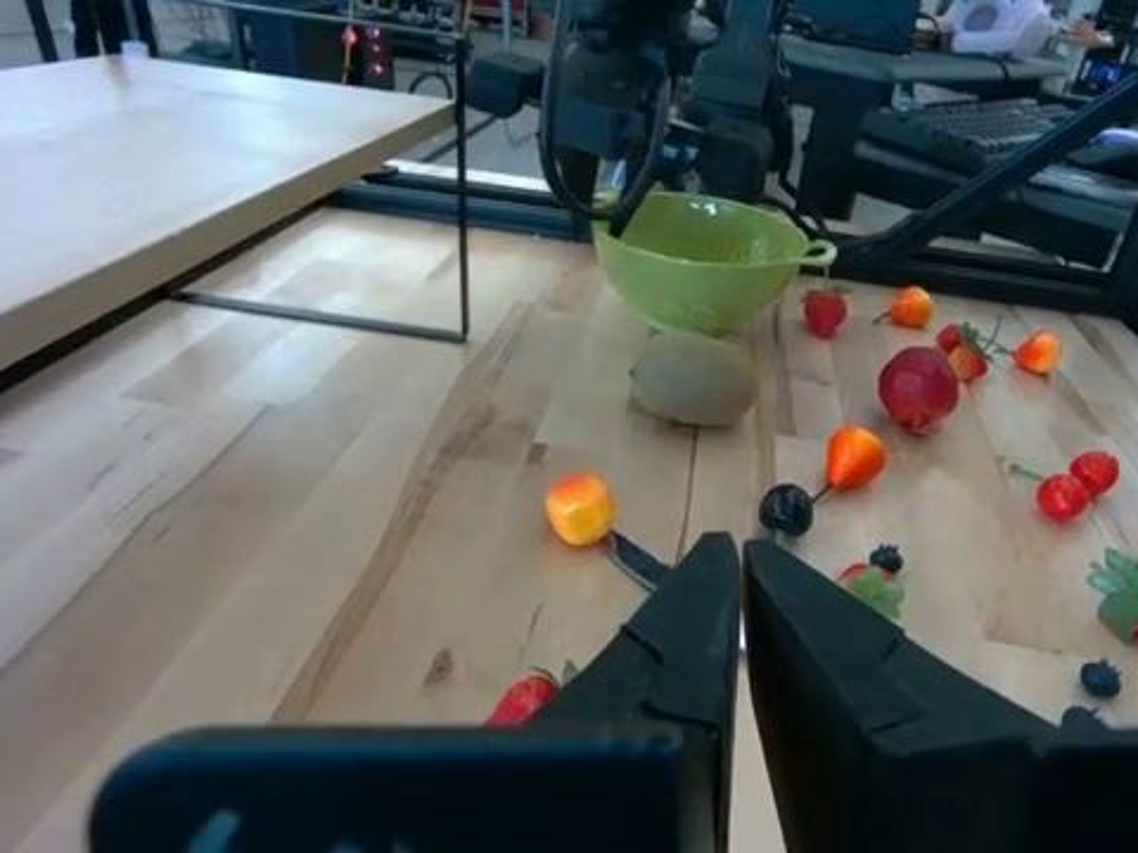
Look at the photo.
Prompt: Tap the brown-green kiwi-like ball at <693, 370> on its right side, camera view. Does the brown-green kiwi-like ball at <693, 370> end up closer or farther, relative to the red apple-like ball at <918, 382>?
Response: farther

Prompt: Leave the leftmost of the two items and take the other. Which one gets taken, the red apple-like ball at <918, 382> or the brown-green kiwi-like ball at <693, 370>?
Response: the red apple-like ball

